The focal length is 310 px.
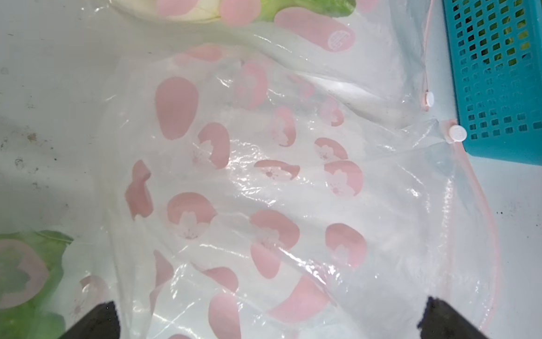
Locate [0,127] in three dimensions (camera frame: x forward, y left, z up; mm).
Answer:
(174, 151, 22)

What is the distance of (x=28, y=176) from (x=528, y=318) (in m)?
0.562

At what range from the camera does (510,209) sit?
42.5 centimetres

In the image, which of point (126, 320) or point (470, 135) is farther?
point (470, 135)

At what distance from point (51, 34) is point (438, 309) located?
0.769 ft

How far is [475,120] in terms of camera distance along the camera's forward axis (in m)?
0.350

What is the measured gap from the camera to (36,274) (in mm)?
134

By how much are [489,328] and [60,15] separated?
0.505 meters

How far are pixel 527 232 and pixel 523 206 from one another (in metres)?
0.034

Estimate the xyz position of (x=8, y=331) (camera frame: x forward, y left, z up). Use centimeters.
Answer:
(12.2, 9.7, -5.5)

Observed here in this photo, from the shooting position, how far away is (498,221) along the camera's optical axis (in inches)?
16.08

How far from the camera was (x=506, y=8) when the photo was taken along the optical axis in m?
0.308

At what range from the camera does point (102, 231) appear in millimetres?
196

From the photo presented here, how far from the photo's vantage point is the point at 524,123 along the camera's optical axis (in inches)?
11.88

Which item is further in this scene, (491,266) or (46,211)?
(491,266)

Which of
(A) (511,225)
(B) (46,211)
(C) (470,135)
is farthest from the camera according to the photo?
(A) (511,225)

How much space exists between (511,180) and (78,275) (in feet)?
1.668

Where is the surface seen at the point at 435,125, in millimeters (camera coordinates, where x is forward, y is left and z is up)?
(352, -186, 47)

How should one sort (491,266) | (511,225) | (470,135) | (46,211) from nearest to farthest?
(46,211)
(470,135)
(491,266)
(511,225)

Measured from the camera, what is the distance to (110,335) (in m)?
0.097

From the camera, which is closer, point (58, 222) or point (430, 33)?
point (58, 222)

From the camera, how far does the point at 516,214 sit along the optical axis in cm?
43.1

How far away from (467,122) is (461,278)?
166mm
